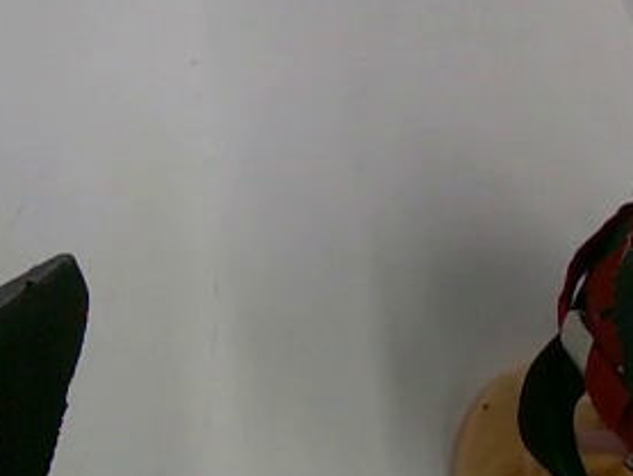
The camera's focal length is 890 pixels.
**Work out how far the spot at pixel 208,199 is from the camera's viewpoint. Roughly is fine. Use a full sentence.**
The spot at pixel 208,199 is at a depth of 0.51 m.

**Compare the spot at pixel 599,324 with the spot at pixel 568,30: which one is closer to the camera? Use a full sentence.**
Measured from the camera, the closer of the spot at pixel 599,324 and the spot at pixel 568,30 is the spot at pixel 599,324.

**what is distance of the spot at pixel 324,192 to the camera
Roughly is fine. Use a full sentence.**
The spot at pixel 324,192 lies at roughly 0.53 m from the camera.

